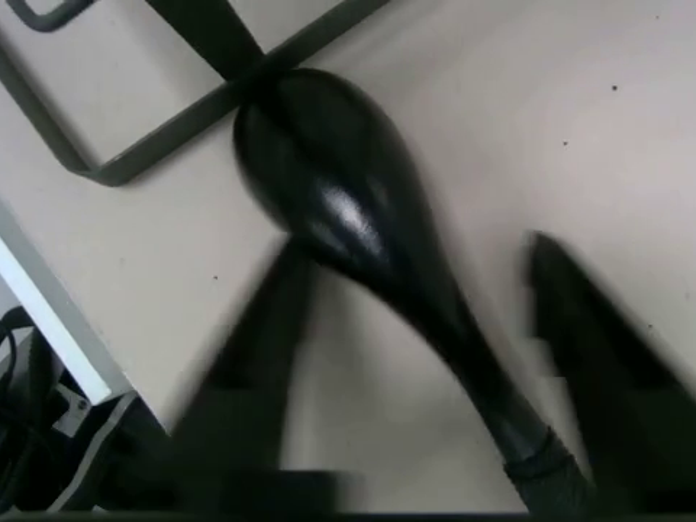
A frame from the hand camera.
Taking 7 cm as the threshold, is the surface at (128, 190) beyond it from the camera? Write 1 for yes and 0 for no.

1

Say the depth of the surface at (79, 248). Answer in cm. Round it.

13 cm

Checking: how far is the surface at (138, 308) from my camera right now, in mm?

128 mm

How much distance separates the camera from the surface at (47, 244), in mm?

131 mm

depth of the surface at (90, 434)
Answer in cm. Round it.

72 cm

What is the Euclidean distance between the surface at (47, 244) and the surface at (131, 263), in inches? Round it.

1 in

